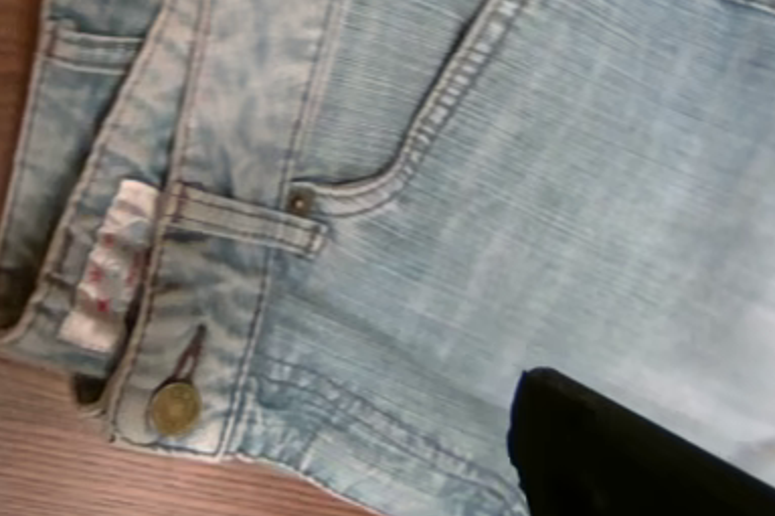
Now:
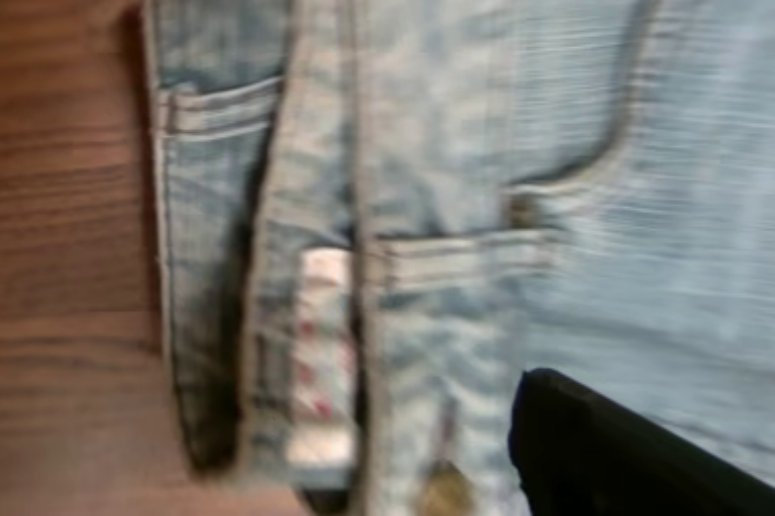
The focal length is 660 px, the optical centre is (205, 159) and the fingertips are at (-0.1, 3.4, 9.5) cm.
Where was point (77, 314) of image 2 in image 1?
out of view
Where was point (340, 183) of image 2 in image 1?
[167, 134]
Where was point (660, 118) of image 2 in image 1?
[427, 167]
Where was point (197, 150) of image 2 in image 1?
[65, 77]
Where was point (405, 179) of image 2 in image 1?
[213, 143]
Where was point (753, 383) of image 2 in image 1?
[446, 395]
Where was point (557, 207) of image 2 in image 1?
[328, 207]
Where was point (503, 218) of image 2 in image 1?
[284, 202]
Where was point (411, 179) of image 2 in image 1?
[218, 145]
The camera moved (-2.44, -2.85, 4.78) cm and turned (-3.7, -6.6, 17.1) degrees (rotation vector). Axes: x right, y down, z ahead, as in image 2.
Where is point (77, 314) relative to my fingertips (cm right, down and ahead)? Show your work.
Match in image 1: out of view, so can't triangulate
Estimated depth: about 18.2 cm
Right of the camera = (x - centre x) * depth / focal length = (77 - 205) * 18.2 / 660 = -3.5 cm
Down from the camera = (y - centre y) * depth / focal length = (314 - 159) * 18.2 / 660 = 4.3 cm
From the fingertips = (right, down, depth) - fingertips = (-3.5, 4.3, 18.2) - (-0.1, 3.4, 9.5) = (-3.4, 0.9, 8.7) cm
Is that point where the fingertips would close? no
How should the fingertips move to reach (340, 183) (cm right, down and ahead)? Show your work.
Match in image 1: (167, 134)
Lens distortion: small
Corrected for the turn = (167, 134) rotated by (3.7, 6.6, -17.1) degrees = (230, 93)
Shift in x = 230 - 340 = -110 px
Pixels from centre = 230 - 205 = 25 px
Depth = (focal length * move right - pixels from centre * move ahead) / shift = (660 * (-2.44) - 25 * 4.78) / (-110) = (-1610.4 - 119.5) / (-110) = -1729.9 / (-110) = 15.7 cm
Right of the camera = (x - centre x) * depth / focal length = (340 - 205) * 15.7 / 660 = 3.2 cm
Down from the camera = (y - centre y) * depth / focal length = (183 - 159) * 15.7 / 660 = 0.6 cm
From the fingertips = (right, down, depth) - fingertips = (3.2, 0.6, 15.7) - (-0.1, 3.4, 9.5) = (3.3, -2.8, 6.2) cm
Is that point where the fingertips would close? no
